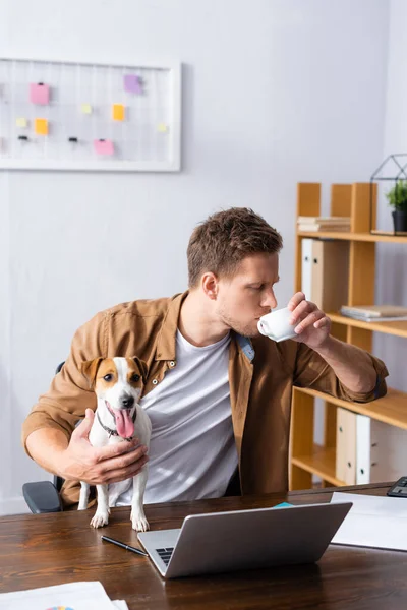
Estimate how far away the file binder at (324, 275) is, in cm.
341.2
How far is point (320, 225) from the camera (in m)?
3.359
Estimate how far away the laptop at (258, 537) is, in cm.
126.1
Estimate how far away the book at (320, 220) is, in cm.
335.8
